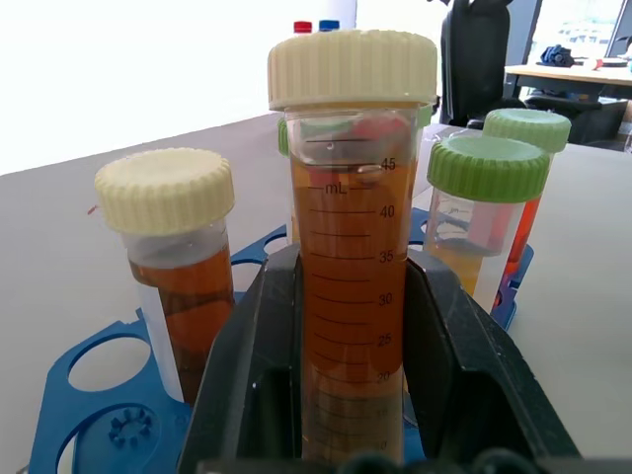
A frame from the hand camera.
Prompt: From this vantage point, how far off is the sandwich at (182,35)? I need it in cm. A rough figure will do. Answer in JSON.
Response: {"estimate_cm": null}

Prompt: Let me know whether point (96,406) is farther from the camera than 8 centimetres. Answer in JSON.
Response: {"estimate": true}

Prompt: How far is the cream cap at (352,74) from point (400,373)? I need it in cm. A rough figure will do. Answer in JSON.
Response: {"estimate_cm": 7}

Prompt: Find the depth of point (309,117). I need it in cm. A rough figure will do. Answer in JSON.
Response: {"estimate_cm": 7}

